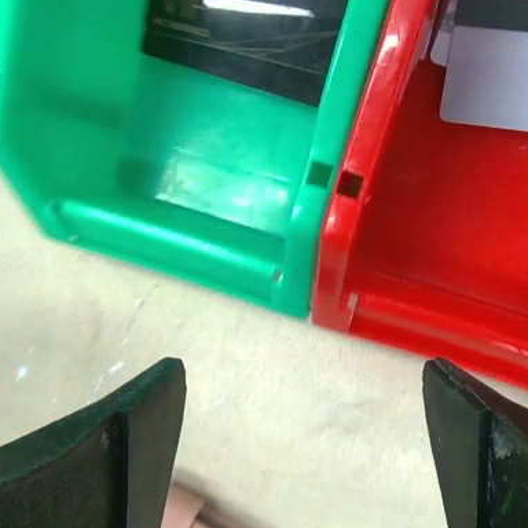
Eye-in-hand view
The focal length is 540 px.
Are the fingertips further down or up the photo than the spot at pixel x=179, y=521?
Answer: The fingertips are further up in the photo.
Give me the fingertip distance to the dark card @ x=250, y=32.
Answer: Around 15.3 centimetres to the dark card @ x=250, y=32.
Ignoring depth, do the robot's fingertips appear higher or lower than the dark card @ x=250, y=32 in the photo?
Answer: In the photo, the robot's fingertips appear lower than the dark card @ x=250, y=32.
